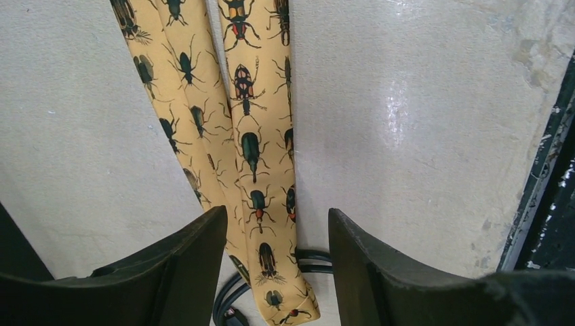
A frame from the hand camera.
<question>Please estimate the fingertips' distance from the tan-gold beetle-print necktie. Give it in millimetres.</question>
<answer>57</answer>
